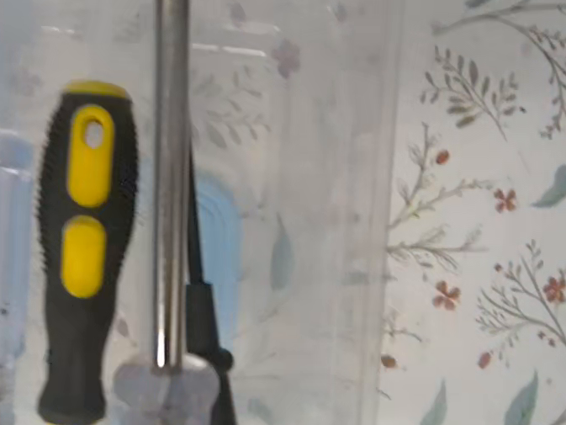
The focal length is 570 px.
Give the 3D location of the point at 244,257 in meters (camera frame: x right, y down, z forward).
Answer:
(-0.021, 0.020, 0.277)

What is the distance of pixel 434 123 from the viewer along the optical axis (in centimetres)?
30.6

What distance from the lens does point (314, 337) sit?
286 millimetres

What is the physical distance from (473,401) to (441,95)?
0.145 meters

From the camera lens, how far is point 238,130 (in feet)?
0.908

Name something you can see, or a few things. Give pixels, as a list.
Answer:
- clear screwdriver (172,70)

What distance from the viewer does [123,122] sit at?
5.31 inches

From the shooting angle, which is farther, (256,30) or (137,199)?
(256,30)

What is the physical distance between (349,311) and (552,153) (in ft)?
0.430

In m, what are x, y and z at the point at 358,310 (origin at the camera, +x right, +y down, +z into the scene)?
(0.034, 0.045, 0.293)

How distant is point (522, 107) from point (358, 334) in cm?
13.8

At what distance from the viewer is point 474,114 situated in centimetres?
31.3

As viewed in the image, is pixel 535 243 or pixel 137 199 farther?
pixel 535 243

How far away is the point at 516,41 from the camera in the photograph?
0.320m

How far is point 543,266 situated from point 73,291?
261 mm

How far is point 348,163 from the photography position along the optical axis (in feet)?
0.961

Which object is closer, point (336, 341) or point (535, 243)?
point (336, 341)

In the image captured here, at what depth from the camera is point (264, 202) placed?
28.0cm
